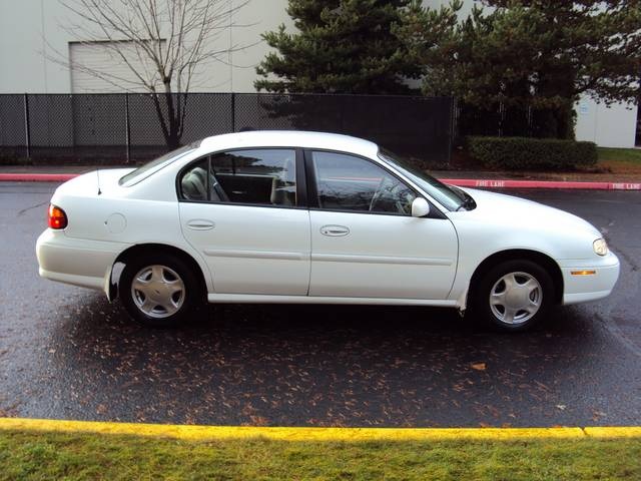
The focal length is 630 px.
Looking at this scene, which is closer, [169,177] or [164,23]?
[169,177]

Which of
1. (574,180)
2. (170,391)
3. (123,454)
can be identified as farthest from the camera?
(574,180)

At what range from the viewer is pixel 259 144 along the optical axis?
4.98m

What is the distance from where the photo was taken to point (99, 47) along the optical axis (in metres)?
22.9

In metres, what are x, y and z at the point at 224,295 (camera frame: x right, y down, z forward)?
(-0.74, 0.42, 4.87)

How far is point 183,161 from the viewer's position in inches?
194

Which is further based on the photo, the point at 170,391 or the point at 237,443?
the point at 170,391

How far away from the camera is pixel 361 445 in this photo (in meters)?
3.15

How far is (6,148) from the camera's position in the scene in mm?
18906

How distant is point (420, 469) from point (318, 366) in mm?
1559

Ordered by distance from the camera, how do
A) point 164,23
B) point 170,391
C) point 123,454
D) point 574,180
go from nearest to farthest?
point 123,454 < point 170,391 < point 574,180 < point 164,23

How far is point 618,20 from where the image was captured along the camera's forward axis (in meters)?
15.1

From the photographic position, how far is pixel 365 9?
18.5 meters

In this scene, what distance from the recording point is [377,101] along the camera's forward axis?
1783cm

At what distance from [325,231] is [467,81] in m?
12.8

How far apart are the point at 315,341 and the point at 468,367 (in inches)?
45.3

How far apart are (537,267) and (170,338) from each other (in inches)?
112

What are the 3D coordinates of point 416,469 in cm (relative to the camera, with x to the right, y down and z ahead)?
(44, 105, 291)

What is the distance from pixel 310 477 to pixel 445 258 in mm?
2332

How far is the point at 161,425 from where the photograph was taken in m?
3.41

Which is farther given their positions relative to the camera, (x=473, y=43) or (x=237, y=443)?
(x=473, y=43)

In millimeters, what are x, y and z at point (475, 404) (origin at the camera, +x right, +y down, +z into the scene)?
(943, 998, 3863)

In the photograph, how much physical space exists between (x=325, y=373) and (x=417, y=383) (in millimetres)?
617
